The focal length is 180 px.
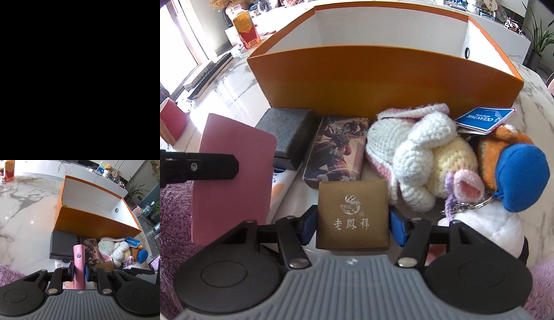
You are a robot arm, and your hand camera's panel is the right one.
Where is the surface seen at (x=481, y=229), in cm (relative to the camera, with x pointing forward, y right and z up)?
(10.6, 9.3, -4.7)

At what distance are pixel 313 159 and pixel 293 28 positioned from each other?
0.22 metres

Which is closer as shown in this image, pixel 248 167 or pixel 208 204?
pixel 208 204

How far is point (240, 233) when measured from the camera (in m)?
0.07

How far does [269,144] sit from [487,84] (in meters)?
0.20

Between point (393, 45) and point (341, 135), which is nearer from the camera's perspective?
point (341, 135)

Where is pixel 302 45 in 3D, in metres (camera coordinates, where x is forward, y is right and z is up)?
(0.260, -0.090, 0.206)

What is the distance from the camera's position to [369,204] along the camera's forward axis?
0.12m

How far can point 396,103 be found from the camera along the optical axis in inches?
7.13

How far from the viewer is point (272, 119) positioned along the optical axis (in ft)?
0.70

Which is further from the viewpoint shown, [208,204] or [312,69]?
[312,69]

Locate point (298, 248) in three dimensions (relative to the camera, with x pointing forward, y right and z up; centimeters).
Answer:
(6.5, -2.2, -3.3)

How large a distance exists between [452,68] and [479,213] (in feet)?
0.40

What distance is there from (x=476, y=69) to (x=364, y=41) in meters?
0.26

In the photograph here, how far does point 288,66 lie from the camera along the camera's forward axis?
16.2 centimetres

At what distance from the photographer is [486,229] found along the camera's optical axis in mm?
104

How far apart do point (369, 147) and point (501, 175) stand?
0.13 metres

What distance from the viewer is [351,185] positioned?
0.13 metres

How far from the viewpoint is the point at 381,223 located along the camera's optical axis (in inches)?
4.62

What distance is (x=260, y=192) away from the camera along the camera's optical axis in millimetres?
140

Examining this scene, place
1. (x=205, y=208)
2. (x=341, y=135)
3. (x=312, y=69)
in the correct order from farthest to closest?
(x=341, y=135) → (x=312, y=69) → (x=205, y=208)

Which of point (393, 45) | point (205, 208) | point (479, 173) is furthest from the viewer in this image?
point (393, 45)
